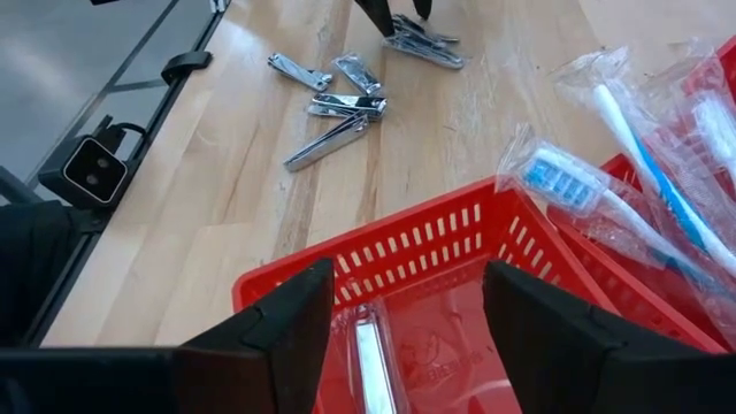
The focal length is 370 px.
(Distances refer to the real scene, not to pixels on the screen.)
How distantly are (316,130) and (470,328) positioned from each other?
0.208 metres

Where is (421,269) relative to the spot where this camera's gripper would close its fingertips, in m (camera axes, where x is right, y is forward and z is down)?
(0.019, 0.110, 0.017)

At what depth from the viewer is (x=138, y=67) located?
84.76 inches

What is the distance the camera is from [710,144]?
6.58 inches

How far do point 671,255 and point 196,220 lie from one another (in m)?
0.298

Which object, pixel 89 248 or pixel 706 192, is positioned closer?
pixel 706 192

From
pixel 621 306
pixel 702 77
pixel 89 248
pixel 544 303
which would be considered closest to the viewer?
pixel 544 303

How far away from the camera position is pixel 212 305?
0.813ft

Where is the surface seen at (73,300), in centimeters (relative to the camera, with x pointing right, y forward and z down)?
(-21.9, 27.3, 6.7)

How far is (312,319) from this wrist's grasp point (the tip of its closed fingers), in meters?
0.037

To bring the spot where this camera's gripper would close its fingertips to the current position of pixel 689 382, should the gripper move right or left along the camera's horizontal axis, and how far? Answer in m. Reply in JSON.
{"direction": "right", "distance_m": 0.027}

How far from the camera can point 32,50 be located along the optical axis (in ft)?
8.433

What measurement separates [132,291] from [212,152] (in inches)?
5.28

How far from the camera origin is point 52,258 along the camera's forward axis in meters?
0.608

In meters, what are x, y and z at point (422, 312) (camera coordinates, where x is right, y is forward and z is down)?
(0.030, 0.214, 0.059)

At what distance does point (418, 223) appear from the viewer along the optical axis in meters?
0.196

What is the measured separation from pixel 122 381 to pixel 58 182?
33.1 centimetres

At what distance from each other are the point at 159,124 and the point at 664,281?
1.387 feet

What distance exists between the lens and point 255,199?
0.967 feet

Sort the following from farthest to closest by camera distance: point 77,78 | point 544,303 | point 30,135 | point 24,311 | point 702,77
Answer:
point 77,78, point 30,135, point 24,311, point 702,77, point 544,303

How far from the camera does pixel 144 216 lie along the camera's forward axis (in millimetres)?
309

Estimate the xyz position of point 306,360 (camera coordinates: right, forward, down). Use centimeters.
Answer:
(-1.3, 7.7, 3.1)

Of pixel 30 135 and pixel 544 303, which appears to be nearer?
pixel 544 303

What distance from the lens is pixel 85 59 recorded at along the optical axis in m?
2.338

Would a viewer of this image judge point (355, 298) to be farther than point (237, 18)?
No

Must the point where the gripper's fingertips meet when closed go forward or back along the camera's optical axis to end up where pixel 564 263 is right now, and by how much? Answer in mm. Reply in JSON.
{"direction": "forward", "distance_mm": 53}

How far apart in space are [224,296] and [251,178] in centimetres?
10.2
